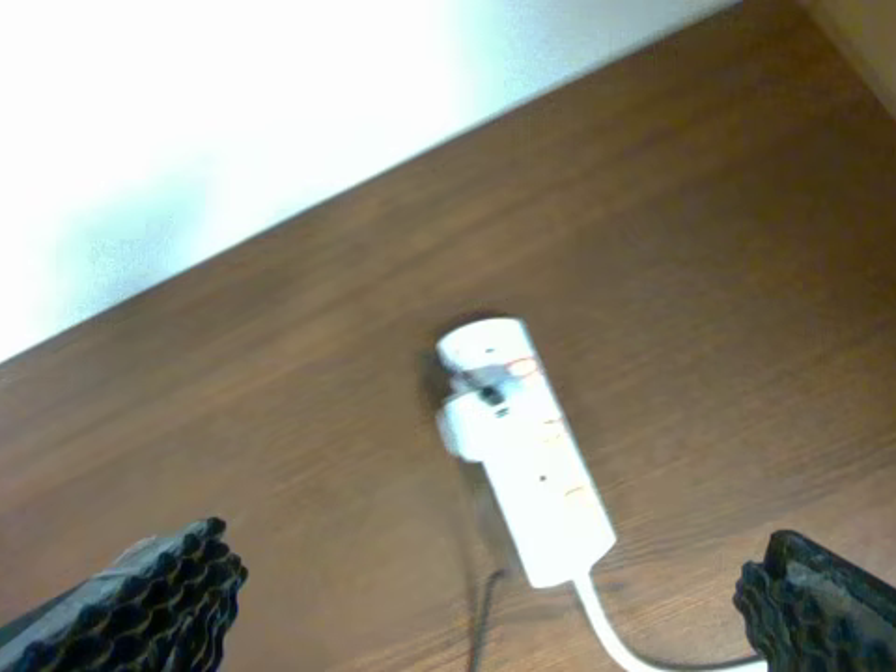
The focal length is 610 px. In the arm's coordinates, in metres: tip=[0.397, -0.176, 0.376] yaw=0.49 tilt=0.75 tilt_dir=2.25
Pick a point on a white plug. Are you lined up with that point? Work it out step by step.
White plug: pixel (501, 420)
Where the gripper would land if it went straight down: (586, 534)
Gap right in the picture ~ -0.057 m
Gap up in the picture ~ 0.078 m
Picture right, in the arm's axes = (cos(yaw), sin(yaw)) = (cos(0.49), sin(0.49)) = (0.882, 0.471)
Picture up, in the arm's axes = (-sin(yaw), cos(yaw)) = (-0.471, 0.882)
Move = gap right * picture right + gap up * picture up = -0.057 * (0.882, 0.471) + 0.078 * (-0.471, 0.882) = (-0.087, 0.042) m
Goal = tip + move = (0.397, -0.176) + (-0.087, 0.042) = (0.310, -0.134) m
Length of the move = sqrt((-0.087)**2 + 0.042**2) = 0.097 m
Lined up (within 0.02 m)? 0.097 >= 0.02, so no
